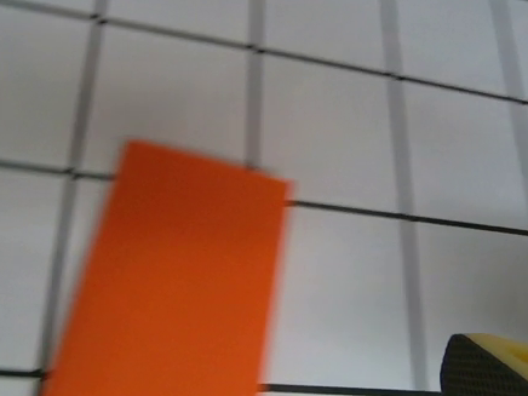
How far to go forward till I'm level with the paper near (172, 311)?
12 cm.

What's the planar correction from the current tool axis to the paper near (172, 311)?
Left by 2 cm, down by 9 cm.

